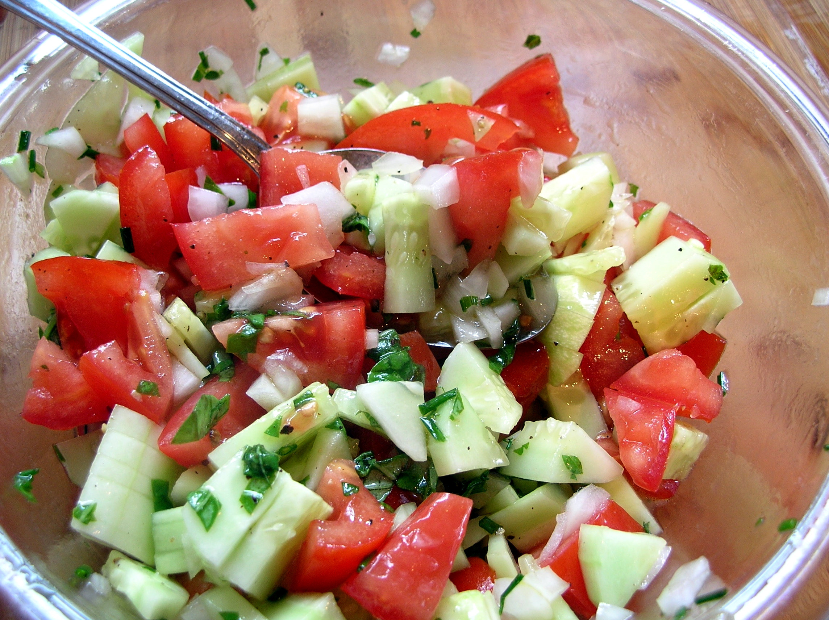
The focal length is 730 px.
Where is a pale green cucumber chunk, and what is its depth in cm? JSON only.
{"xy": [126, 484], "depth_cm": 13.5}
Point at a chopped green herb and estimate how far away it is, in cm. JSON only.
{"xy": [202, 418], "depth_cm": 13.9}
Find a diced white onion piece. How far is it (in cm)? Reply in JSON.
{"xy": [574, 517], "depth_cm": 14.6}
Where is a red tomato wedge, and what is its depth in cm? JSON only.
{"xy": [429, 130], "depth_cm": 18.3}
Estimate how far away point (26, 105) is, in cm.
17.0
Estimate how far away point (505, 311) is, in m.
0.164
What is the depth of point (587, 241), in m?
0.182
